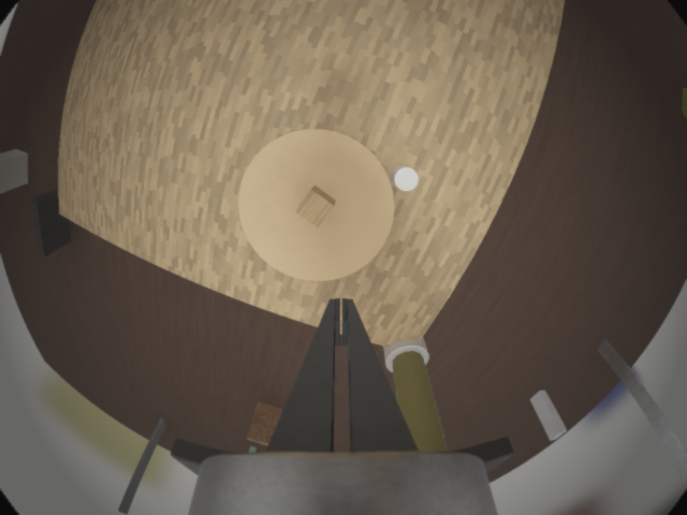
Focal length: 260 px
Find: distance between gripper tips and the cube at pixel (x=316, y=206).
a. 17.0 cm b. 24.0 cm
b

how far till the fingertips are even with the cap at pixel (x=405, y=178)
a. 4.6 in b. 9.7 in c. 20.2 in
b

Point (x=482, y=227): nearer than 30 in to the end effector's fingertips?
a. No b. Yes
b

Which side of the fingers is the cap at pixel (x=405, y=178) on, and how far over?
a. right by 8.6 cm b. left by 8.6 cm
a

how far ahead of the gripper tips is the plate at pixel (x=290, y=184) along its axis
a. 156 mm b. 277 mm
b

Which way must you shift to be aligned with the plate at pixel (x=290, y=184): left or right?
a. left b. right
a

